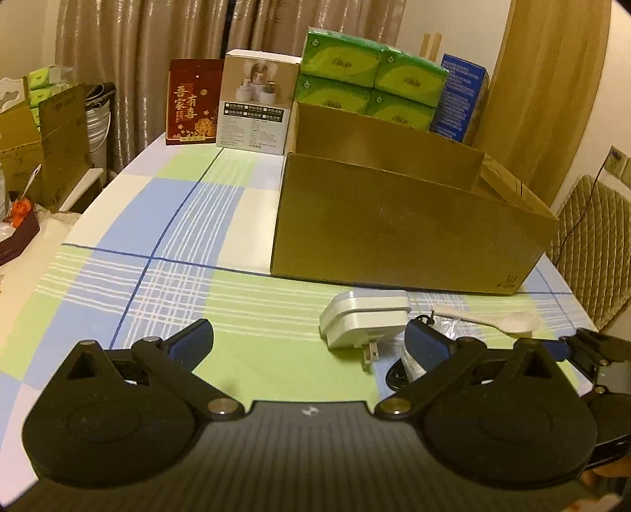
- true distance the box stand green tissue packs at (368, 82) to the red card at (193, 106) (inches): 12.4
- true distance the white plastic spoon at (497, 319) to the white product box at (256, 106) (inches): 19.6
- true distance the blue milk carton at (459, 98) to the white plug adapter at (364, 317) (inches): 19.6
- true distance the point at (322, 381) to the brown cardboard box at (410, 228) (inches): 6.1
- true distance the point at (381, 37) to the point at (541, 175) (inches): 39.6
